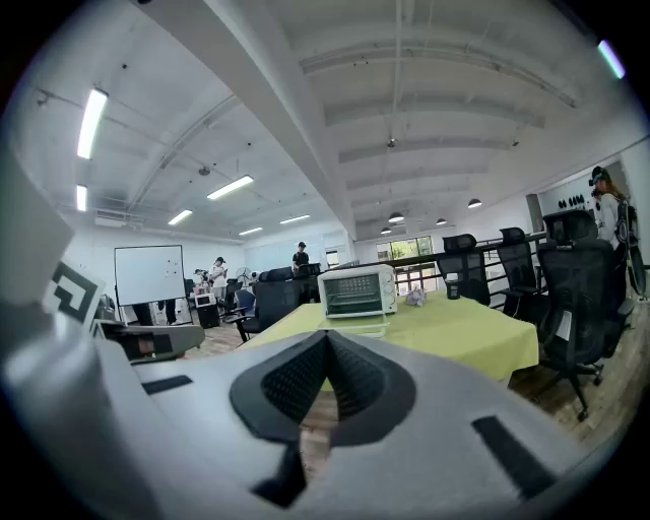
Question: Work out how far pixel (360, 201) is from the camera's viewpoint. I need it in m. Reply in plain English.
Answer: Approximately 5.44 m.

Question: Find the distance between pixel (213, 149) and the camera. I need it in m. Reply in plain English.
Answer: It's roughly 2.42 m from the lens.

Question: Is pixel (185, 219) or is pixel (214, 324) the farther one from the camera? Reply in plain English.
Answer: Pixel (185, 219), it's more distant.

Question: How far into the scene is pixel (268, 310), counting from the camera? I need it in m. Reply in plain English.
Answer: It's 1.60 m away.

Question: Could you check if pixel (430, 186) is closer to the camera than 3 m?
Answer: No

